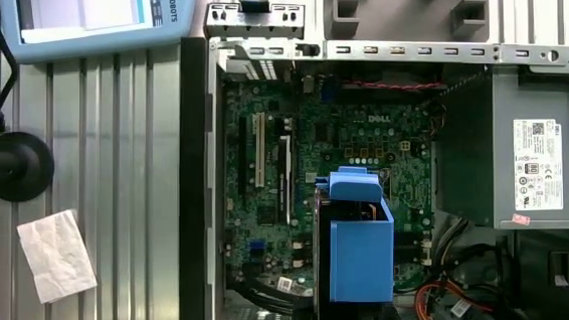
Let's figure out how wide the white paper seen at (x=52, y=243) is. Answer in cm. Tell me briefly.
Edge to edge, the white paper seen at (x=52, y=243) spans 6.7 cm.

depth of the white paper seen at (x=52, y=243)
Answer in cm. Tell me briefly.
The white paper seen at (x=52, y=243) lies at roughly 46.5 cm from the camera.

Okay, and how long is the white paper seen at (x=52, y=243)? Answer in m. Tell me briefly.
From one end to the other, the white paper seen at (x=52, y=243) is roughly 0.095 m.

